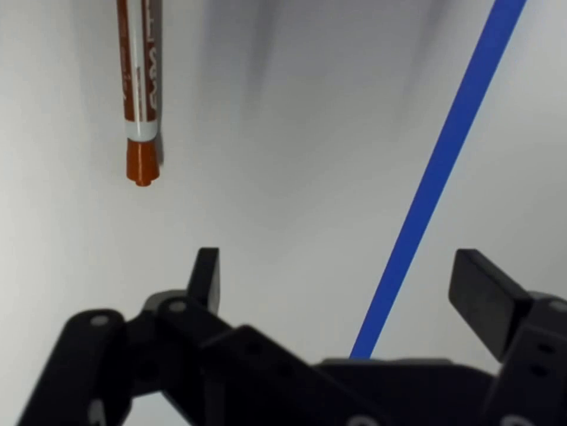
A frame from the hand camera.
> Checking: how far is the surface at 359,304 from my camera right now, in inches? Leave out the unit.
14.6
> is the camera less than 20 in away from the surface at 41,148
yes
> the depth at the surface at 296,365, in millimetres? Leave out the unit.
87
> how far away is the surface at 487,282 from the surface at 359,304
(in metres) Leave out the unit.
0.238
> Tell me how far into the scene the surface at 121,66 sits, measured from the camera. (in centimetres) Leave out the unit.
21.3
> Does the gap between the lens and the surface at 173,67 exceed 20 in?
no
